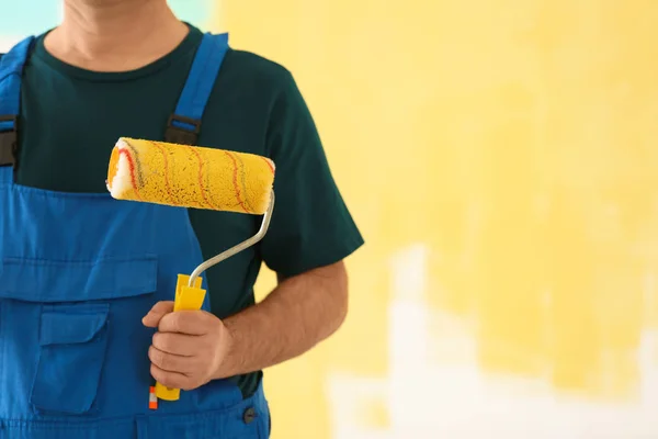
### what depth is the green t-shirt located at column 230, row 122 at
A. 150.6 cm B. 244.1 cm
A

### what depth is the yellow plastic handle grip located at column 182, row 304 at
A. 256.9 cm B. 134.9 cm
B

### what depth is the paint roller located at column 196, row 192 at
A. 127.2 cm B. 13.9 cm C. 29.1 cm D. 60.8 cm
A

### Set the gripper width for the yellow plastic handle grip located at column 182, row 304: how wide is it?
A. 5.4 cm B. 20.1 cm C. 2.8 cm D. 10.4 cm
C

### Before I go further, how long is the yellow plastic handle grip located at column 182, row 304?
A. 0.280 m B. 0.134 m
B

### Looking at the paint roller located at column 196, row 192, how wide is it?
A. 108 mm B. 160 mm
B

